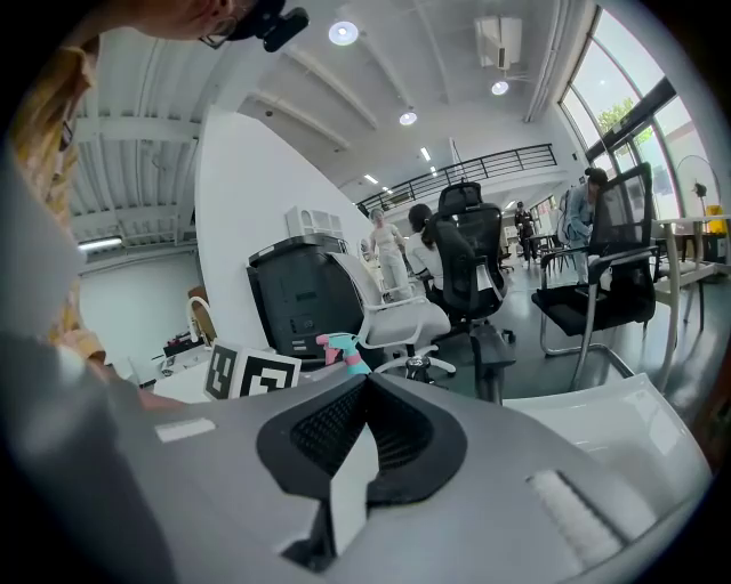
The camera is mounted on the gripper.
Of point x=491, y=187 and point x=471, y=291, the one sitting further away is point x=491, y=187.
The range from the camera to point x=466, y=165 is 422.6 cm.
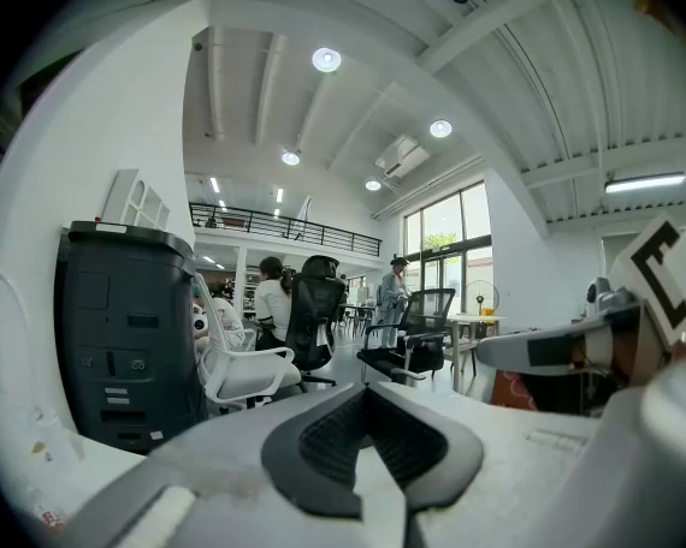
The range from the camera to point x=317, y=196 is 612.6 cm.
